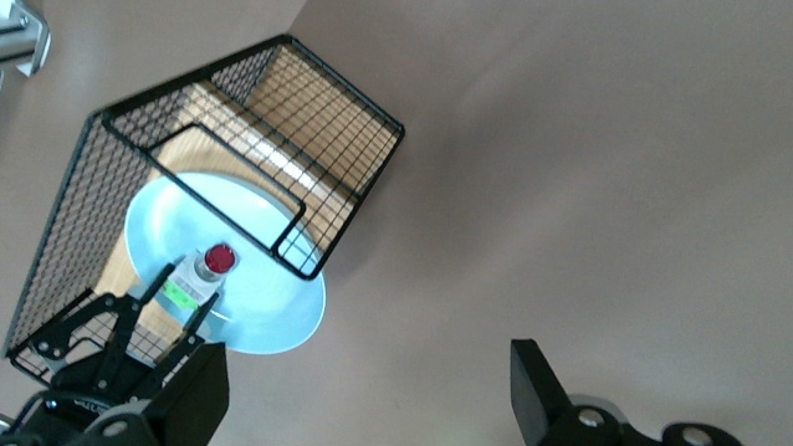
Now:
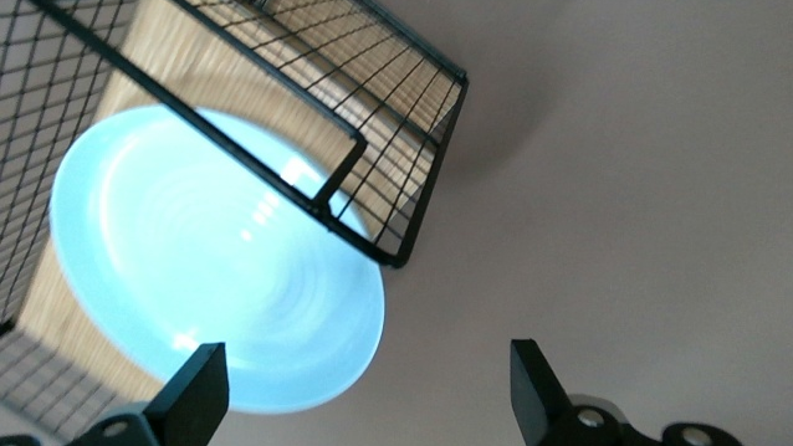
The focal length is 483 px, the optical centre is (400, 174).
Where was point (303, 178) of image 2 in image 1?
[272, 223]
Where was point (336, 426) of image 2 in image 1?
[317, 373]
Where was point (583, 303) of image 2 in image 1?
[494, 291]
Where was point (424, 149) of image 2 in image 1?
[347, 203]
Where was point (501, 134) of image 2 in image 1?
[431, 169]
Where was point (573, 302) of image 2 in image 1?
[487, 289]
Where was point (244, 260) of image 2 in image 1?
[243, 259]
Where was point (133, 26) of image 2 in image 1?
[177, 123]
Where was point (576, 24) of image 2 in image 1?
[479, 98]
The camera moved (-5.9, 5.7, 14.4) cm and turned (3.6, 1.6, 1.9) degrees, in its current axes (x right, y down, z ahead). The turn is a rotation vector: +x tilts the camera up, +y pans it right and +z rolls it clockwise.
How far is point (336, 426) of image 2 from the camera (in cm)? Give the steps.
In image 1: (317, 373)
Lens distortion: small
With the camera's turn undone = (317, 373) rotated by (-3.6, -1.6, -1.9) degrees = (308, 414)
Parallax in x = 308 − 336 = -28 px
Pixels from centre = 308 − 400 = -92 px
Depth = (focal length × move right − pixels from centre × move ahead) ÷ parallax = (483 × (-5.9) − (-92) × 14.4) ÷ (-28) = (-2849.7 − (-1324.8)) ÷ (-28) = -1524.9 ÷ (-28) = 54.5 cm
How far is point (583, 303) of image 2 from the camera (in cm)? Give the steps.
In image 1: (494, 291)
Lens distortion: small
With the camera's turn undone = (494, 291) rotated by (-3.6, -1.6, -1.9) degrees = (486, 320)
Parallax in x = 486 − 583 = -97 px
Pixels from centre = 486 − 400 = 86 px
Depth = (focal length × move right − pixels from centre × move ahead) ÷ parallax = (483 × (-5.9) − 86 × 14.4) ÷ (-97) = (-2849.7 − 1238.4) ÷ (-97) = -4088.1 ÷ (-97) = 42.1 cm
